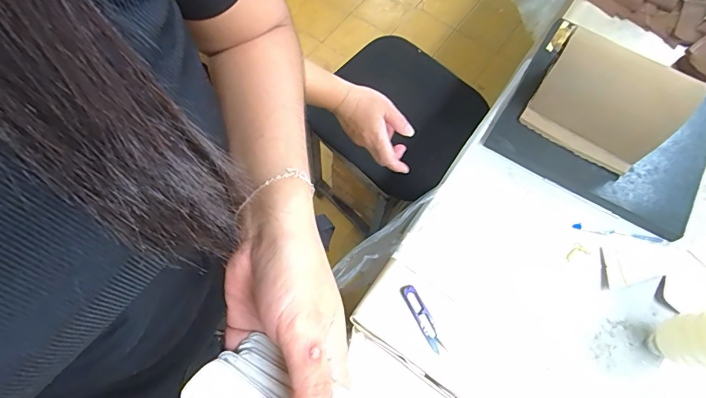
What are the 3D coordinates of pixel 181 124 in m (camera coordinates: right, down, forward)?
(-0.079, -0.034, 0.190)

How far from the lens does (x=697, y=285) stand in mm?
572

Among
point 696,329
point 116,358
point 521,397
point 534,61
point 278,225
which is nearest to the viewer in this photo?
point 278,225

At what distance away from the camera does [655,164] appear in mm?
635

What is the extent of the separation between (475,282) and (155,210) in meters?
0.480

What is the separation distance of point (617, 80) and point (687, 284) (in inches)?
11.73

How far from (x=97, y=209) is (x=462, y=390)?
493mm

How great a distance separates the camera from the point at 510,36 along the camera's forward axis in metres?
1.627

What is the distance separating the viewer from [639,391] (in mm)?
532

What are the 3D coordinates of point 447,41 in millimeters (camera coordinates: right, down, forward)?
(367, -609, 1609)

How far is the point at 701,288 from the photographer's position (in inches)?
22.42

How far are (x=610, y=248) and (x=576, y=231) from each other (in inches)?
1.94

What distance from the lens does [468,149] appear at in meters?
0.666

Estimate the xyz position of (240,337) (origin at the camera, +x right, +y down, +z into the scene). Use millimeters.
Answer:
(-66, 82, 246)

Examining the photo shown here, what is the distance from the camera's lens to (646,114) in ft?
1.878

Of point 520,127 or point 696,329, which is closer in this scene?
point 696,329

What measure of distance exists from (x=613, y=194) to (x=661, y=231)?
8.2 centimetres

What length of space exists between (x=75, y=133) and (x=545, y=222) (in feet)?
1.981

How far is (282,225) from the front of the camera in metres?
0.233

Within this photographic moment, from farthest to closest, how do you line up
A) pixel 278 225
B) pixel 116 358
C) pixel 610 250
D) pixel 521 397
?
pixel 610 250, pixel 521 397, pixel 116 358, pixel 278 225

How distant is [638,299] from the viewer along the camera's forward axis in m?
0.572

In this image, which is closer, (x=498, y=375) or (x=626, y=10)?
(x=498, y=375)

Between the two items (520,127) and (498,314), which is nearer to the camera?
(498,314)
